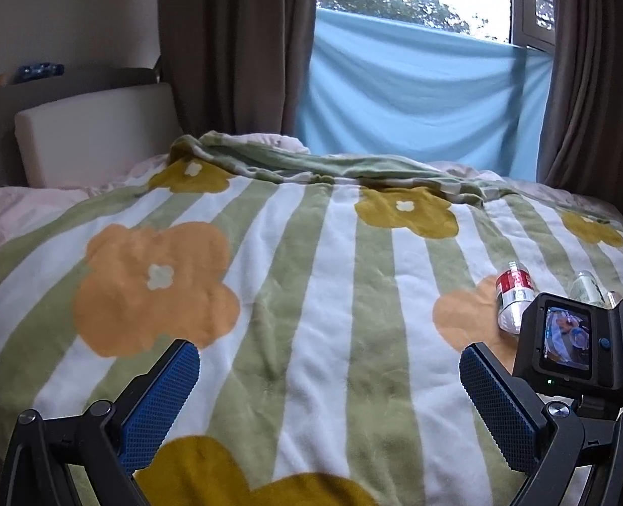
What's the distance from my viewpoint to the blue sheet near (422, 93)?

Relative to the camera, the blue sheet near (422, 93) sits at a depth of 1023mm.

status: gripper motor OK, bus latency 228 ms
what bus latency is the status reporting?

228 ms

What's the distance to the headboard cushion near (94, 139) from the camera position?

The headboard cushion near (94, 139) has a depth from the camera of 640mm.

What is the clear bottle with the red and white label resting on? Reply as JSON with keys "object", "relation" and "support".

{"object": "clear bottle", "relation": "on", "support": "bed cover"}

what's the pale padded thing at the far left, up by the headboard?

a cushion or pillow

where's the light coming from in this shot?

daylight from the window

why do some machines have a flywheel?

A flywheel stores rotational energy so the machine's speed stays smoother between power pulses.

